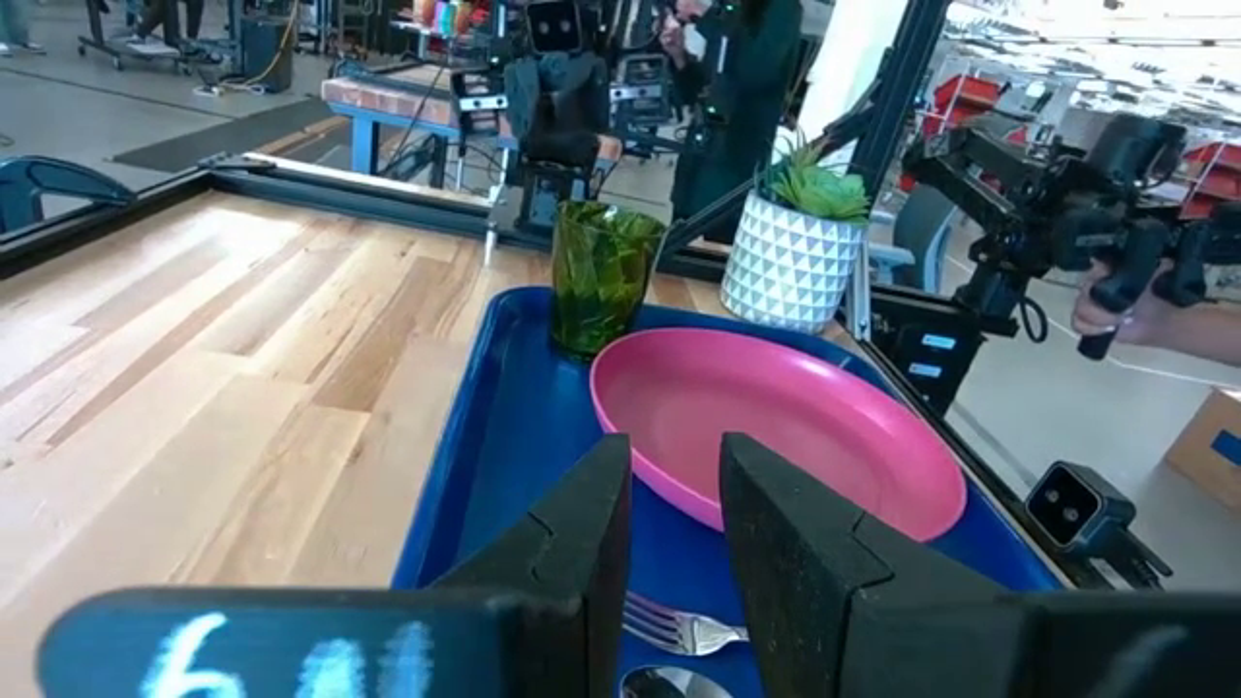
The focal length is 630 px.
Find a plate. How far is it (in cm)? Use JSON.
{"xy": [691, 384], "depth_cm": 49.2}
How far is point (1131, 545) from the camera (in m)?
0.39
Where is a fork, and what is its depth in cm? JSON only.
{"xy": [687, 633], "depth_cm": 29.2}
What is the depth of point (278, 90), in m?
4.74
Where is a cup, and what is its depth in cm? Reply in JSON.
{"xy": [605, 239], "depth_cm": 47.6}
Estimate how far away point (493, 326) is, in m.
0.50
